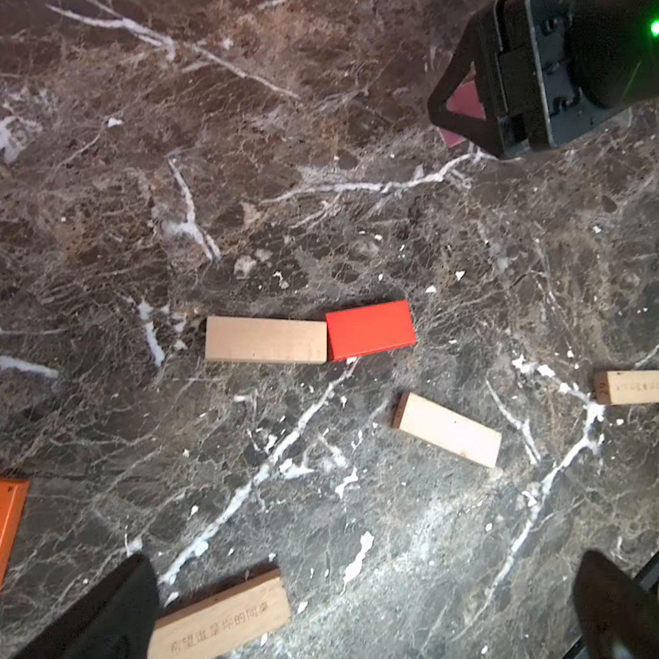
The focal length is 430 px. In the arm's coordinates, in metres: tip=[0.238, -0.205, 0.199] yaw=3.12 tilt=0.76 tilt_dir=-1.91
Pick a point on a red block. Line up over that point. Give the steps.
Red block: at (369, 329)
Where the gripper would land: (276, 493)
Offset right in the image ≈ 0.056 m
Offset up in the image ≈ 0.098 m
Image right, in the arm's axes = (cos(yaw), sin(yaw)) = (cos(3.12), sin(3.12)) = (-1.000, 0.022)
Image up, in the arm's axes = (-sin(yaw), cos(yaw)) = (-0.022, -1.000)
Move = offset right × image right + offset up × image up = 0.056 × (-1.000, 0.022) + 0.098 × (-0.022, -1.000) = (-0.058, -0.097) m
Target = tip + move = (0.238, -0.205) + (-0.058, -0.097) = (0.180, -0.302) m
Distance to move = √((-0.058)² + (-0.097)²) = 0.113 m
Lined up before moving (within 0.02 m)? 0.113 ≥ 0.02, so no
